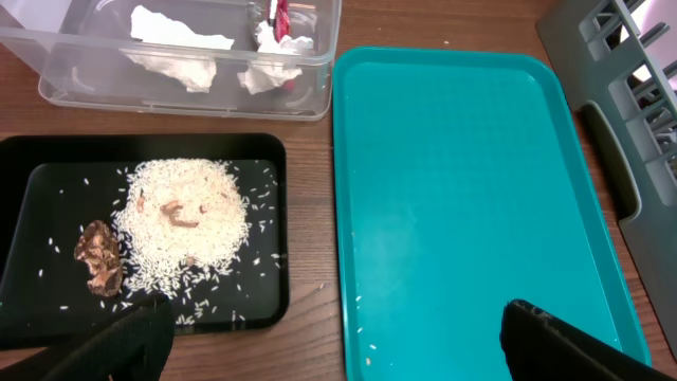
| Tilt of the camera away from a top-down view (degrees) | 22 |
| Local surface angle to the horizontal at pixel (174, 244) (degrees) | 2 |
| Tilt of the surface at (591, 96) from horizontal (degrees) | 85 |
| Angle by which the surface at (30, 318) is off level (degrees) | 1 |
